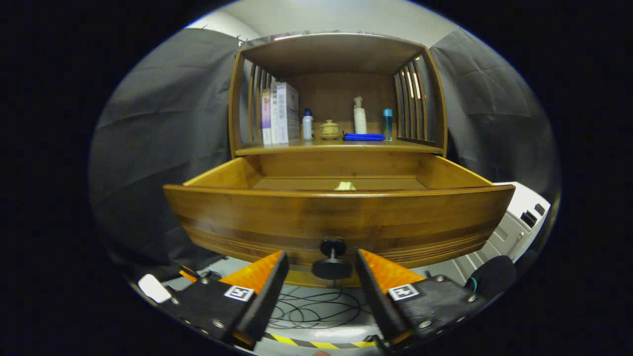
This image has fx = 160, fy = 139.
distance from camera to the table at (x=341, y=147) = 352 mm.
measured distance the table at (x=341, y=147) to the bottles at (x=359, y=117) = 300 mm.
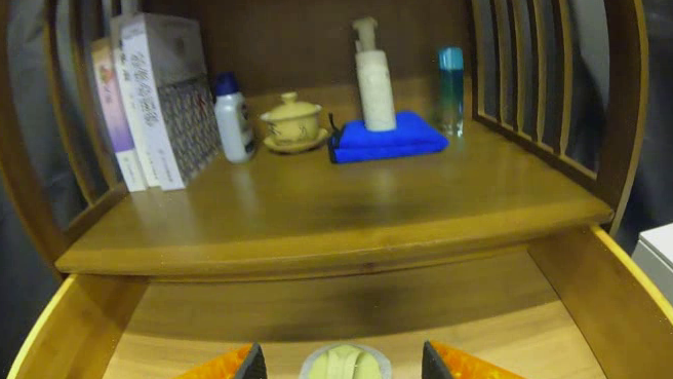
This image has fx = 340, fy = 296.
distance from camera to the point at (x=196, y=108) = 447 mm.
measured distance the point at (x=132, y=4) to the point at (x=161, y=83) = 243 mm.
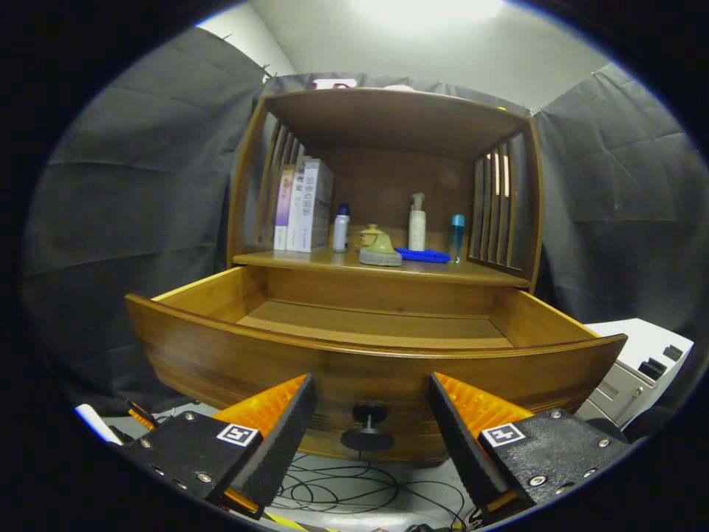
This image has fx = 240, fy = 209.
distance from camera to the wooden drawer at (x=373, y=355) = 137 mm.
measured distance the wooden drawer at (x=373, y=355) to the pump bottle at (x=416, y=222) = 532 mm.
